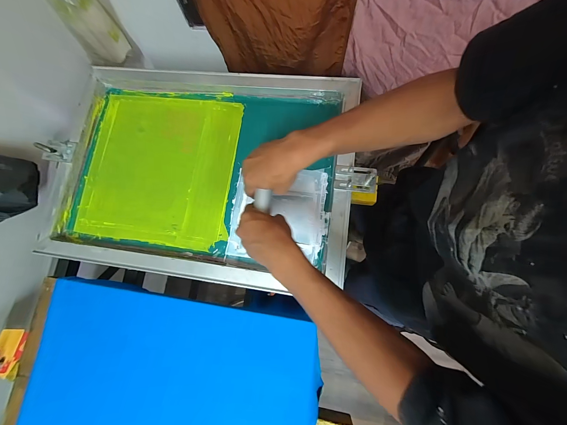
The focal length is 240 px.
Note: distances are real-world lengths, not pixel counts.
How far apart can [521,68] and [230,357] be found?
2.195ft

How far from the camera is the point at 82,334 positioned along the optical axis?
53.7 centimetres

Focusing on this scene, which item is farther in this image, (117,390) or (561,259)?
(117,390)

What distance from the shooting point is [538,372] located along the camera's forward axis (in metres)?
0.191

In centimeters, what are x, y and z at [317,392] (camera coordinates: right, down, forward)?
(7.1, 37.3, 49.4)

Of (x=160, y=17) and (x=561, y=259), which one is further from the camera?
(x=160, y=17)

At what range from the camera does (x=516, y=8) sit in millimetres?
369

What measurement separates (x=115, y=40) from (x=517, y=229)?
1.008 m

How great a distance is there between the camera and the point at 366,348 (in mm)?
248

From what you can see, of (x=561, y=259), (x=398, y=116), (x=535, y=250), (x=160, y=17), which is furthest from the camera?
(x=160, y=17)

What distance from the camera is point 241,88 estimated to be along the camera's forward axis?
553mm

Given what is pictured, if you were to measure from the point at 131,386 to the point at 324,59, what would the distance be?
0.905 meters

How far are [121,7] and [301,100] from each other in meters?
0.605

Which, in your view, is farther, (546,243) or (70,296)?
(70,296)

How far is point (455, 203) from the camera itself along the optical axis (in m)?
0.301

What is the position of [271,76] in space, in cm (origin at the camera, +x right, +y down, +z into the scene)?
(-2.7, -30.5, 53.7)

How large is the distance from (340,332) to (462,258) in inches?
6.37

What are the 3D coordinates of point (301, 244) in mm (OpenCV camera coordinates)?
(38, 65, 488)

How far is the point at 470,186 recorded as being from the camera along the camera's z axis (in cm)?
28.5

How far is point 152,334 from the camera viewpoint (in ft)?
1.865

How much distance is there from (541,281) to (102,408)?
2.347 feet

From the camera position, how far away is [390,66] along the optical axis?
1.866ft

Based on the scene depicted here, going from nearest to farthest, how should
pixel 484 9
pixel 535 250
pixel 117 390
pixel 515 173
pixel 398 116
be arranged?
1. pixel 535 250
2. pixel 515 173
3. pixel 398 116
4. pixel 484 9
5. pixel 117 390
